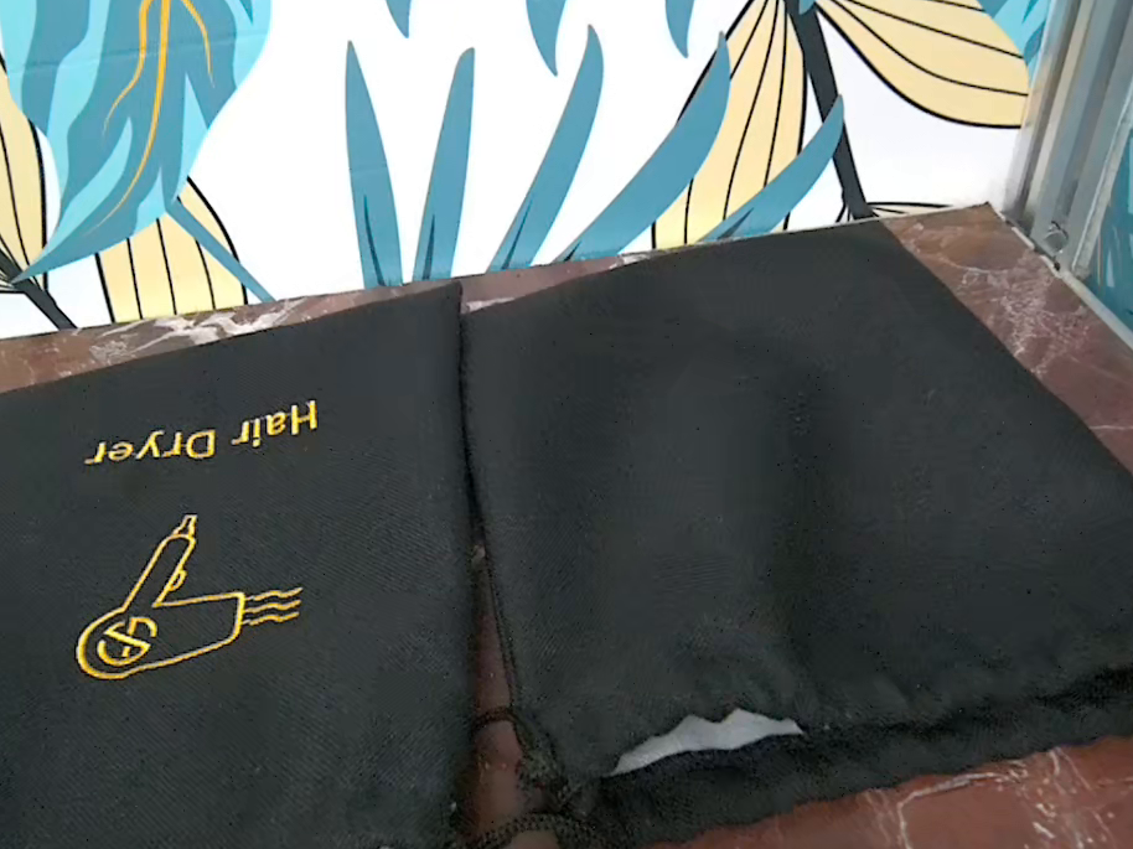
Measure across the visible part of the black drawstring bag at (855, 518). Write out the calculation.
Actual span ≈ 18.9 cm
Endpoints: (492, 587), (1122, 468)
Span in pixels = √((1122 - 492)² + (587 - 468)²) = 641 px
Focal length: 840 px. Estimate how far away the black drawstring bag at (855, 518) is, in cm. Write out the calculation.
Depth = focal length × actual span / span in pixels = 840 × 18.9 / 641 = 24.8 cm
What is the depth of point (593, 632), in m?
0.226
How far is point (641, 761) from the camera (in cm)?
19.3
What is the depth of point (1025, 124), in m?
0.428
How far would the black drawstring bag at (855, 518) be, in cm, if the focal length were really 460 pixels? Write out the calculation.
Depth = focal length × actual span / span in pixels = 460 × 18.9 / 641 = 13.6 cm
